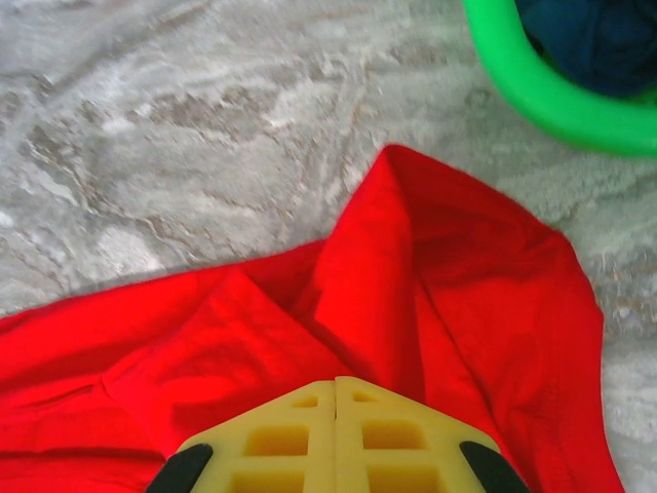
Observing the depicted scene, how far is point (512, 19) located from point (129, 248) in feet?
0.97

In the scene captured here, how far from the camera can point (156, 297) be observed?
11.49 inches

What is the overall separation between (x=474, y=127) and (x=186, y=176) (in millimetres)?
210

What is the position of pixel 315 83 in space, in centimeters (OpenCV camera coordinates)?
(-1.0, -11.4, 27.9)

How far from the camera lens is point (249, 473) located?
0.192 feet

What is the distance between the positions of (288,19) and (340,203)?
0.500 ft

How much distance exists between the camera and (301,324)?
225 millimetres

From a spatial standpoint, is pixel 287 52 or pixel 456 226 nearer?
pixel 456 226

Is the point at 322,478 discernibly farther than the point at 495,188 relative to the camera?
No

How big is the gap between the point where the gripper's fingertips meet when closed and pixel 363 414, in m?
0.02

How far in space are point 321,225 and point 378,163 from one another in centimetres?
5.9

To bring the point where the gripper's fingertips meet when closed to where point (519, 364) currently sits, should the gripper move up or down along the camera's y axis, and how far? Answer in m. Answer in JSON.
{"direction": "down", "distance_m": 0.023}

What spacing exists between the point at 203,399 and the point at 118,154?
227mm

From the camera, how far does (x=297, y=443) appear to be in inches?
2.83

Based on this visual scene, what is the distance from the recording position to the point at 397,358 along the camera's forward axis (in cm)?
19.8

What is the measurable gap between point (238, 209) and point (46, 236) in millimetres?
203

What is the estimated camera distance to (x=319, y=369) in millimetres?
213

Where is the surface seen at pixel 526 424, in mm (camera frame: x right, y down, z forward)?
(94, 85, 191)

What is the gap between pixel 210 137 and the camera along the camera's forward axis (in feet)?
1.00

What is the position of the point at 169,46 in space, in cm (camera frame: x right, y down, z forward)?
(-13.6, -17.0, 33.8)

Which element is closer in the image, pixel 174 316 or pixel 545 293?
pixel 545 293

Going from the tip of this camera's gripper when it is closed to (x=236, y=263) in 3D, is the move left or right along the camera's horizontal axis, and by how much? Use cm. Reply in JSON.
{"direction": "left", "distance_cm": 6.5}

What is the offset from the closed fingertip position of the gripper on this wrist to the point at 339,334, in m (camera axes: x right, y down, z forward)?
(0.004, 0.009, 0.113)

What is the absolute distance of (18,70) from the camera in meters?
0.41

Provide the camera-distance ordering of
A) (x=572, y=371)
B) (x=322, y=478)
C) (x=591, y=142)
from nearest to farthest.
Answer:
(x=322, y=478), (x=591, y=142), (x=572, y=371)

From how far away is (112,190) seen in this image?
33.6cm

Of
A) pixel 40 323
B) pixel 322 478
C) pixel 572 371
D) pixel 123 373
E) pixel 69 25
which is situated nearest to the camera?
pixel 322 478
